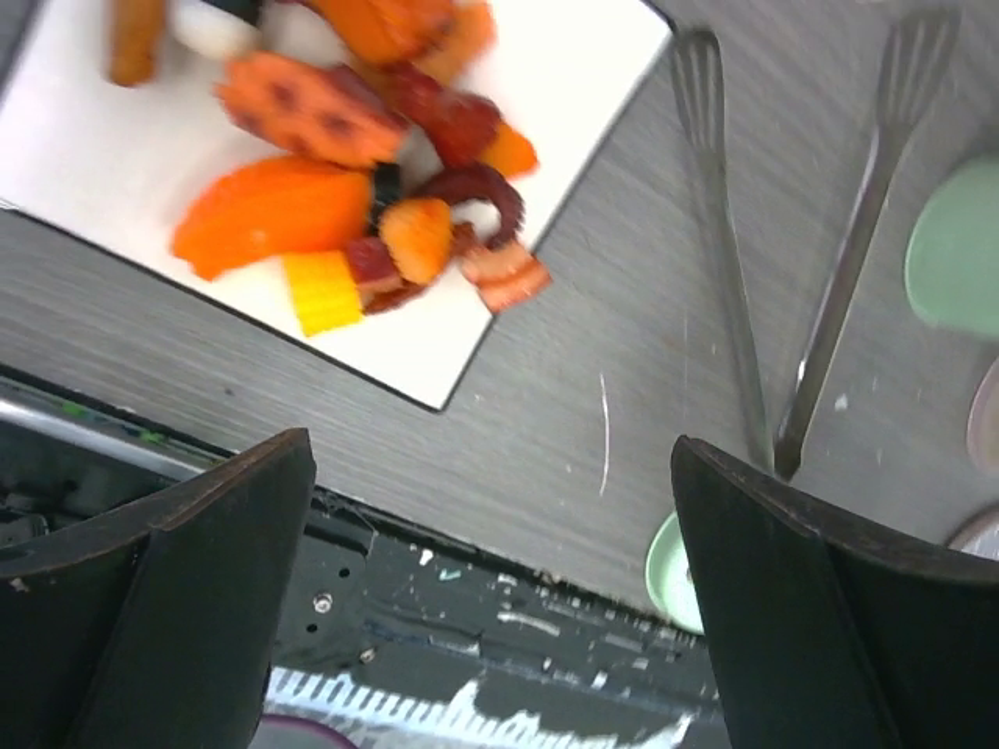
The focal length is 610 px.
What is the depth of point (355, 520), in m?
0.344
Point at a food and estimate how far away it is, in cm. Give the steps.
Location: (317, 113)
Edge pixels: (219, 85), (406, 130)
Size in the image = √((406 - 219)² + (130 - 85)²) = 192 px
True size ≈ 7.3 cm
Distance from the camera = focal length · true size / size in the image = 610 · 7.3 / 192 = 23.2 cm
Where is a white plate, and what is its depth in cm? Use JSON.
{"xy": [105, 163], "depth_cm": 24.5}
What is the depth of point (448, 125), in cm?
23.7
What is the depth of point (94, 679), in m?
0.069
